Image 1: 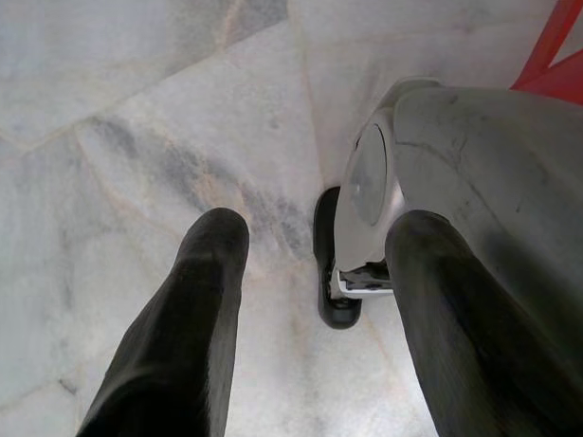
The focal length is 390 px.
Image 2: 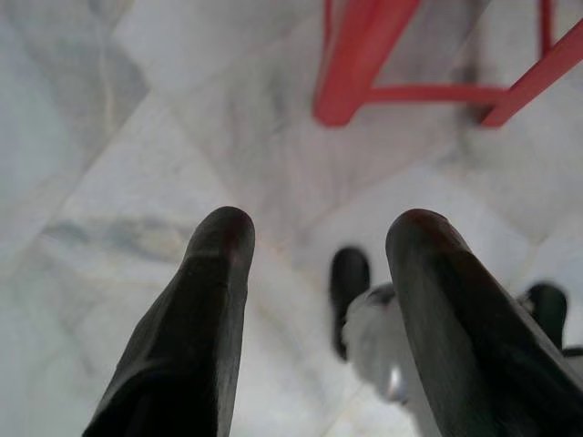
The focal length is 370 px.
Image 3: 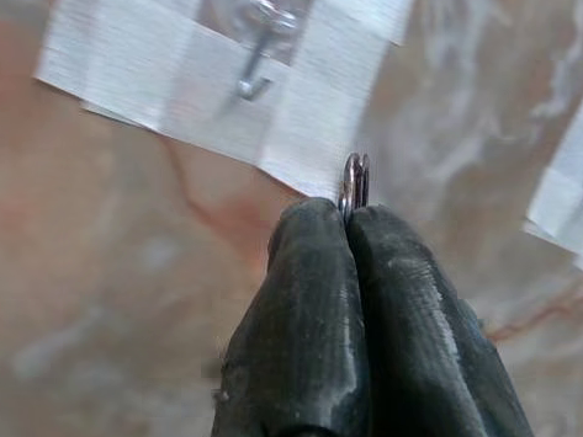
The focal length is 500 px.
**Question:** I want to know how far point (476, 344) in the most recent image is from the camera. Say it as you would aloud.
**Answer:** six centimetres

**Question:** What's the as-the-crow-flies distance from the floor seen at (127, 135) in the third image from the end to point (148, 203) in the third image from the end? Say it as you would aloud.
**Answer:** eleven centimetres

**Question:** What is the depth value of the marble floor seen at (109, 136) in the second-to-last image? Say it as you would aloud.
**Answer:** sixty-eight centimetres

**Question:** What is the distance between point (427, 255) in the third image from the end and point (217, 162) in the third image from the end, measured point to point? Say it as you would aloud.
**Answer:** fifty-two centimetres

